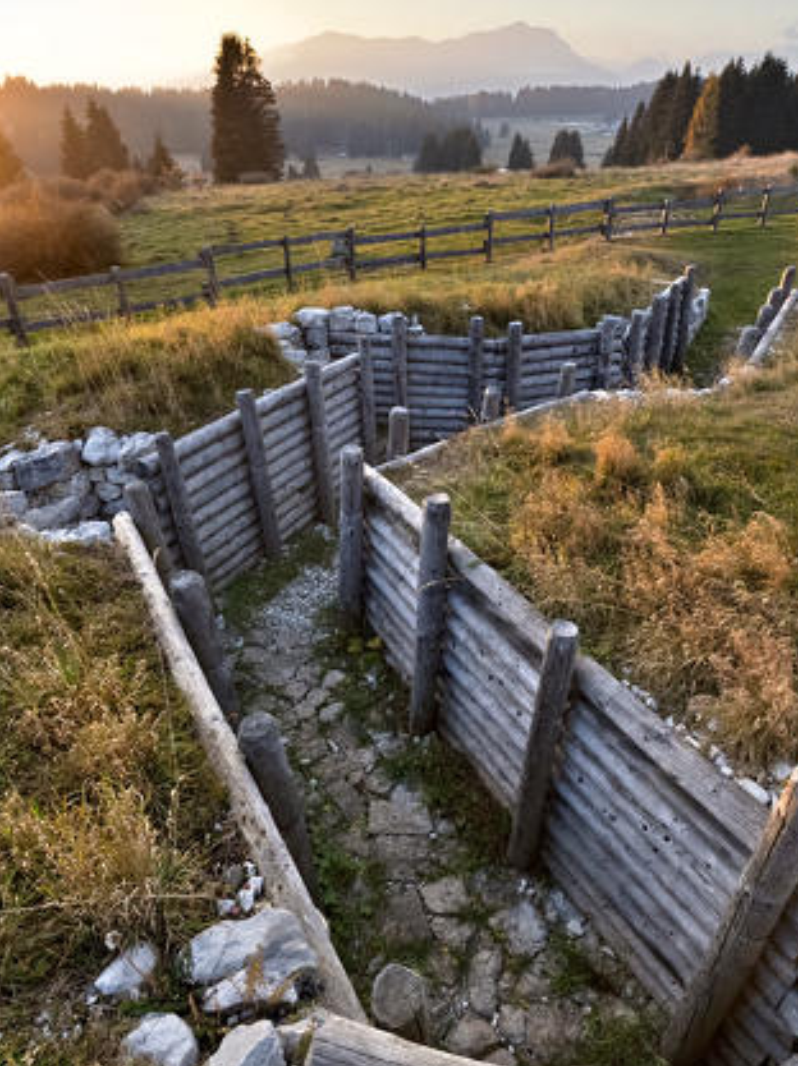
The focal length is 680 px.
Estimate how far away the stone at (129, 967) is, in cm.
292.6
